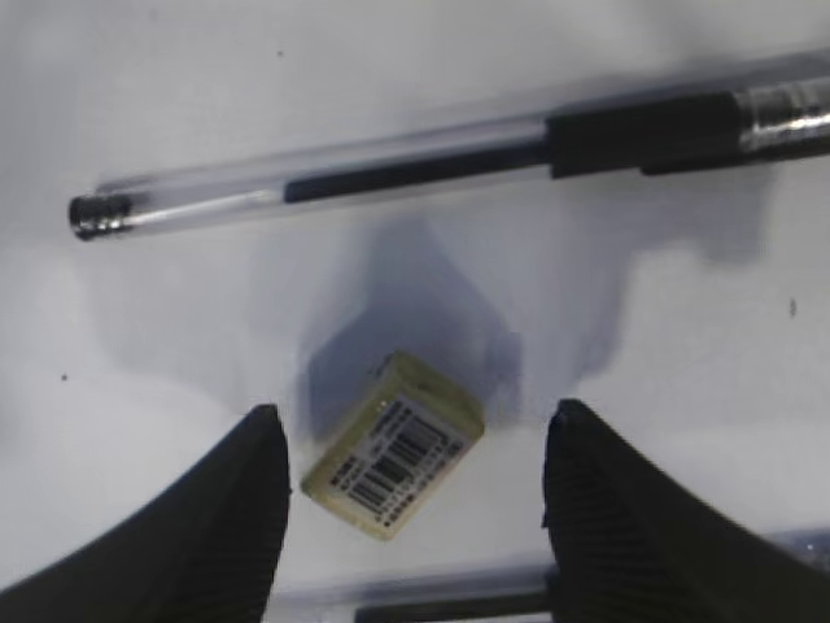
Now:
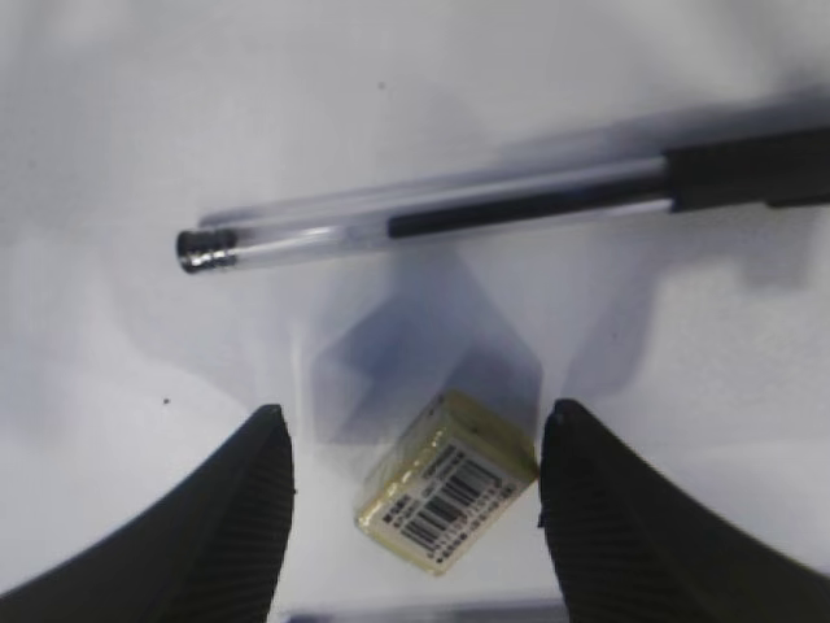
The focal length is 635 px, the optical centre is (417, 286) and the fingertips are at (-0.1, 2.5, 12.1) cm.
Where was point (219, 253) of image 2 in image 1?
[115, 220]
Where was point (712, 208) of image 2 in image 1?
[591, 174]
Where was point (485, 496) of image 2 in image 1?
[432, 454]
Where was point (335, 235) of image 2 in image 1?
[234, 200]
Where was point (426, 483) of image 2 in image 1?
[373, 442]
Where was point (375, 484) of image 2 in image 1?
[321, 449]
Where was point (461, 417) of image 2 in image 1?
[408, 374]
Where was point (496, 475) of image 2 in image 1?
[443, 432]
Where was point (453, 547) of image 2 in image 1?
[400, 509]
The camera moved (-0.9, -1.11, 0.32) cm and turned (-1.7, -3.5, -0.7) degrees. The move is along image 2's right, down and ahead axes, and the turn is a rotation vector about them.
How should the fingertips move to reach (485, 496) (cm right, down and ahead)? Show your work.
Same point in image 1: (432, 454)
Lens distortion: small
Corrected for the turn = (432, 454) rotated by (1.7, 3.5, 0.7) degrees = (469, 435)
Parallax in y = 435 - 496 = -61 px
Pixels from centre = 435 - 286 = 149 px
Depth = (focal length × move down - pixels from centre × move ahead) / parallax = (635 × (-1.11) - 149 × 0.32) / (-61) = (-704.85 - 47.68) / (-61) = -752.53 / (-61) = 12.3 cm
Right of the camera = (x - centre x) × depth / focal length = (485 - 417) × 12.3 / 635 = 1.3 cm
Down from the camera = (y - centre y) × depth / focal length = (496 - 286) × 12.3 / 635 = 4.1 cm
From the fingertips = (right, down, depth) - fingertips = (1.3, 4.1, 12.3) - (-0.1, 2.5, 12.1) = (1.4, 1.6, 0.2) cm
Between the fingers? maybe
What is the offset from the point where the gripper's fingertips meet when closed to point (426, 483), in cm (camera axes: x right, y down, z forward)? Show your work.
Same point in image 1: (373, 442)
Lens distortion: small
Corrected for the turn = (373, 442) rotated by (1.7, 3.5, 0.7) degrees = (410, 421)
Parallax in y = 421 - 483 = -62 px
Pixels from centre = 421 - 286 = 135 px
Depth = (focal length × move down - pixels from centre × move ahead) / parallax = (635 × (-1.11) - 135 × 0.32) / (-62) = (-704.85 - 43.2) / (-62) = -748.05 / (-62) = 12.1 cm
Right of the camera = (x - centre x) × depth / focal length = (426 - 417) × 12.1 / 635 = 0.2 cm
Down from the camera = (y - centre y) × depth / focal length = (483 - 286) × 12.1 / 635 = 3.8 cm
From the fingertips = (right, down, depth) - fingertips = (0.2, 3.8, 12.1) - (-0.1, 2.5, 12.1) = (0.3, 1.3, 0.0) cm
Between the fingers? maybe
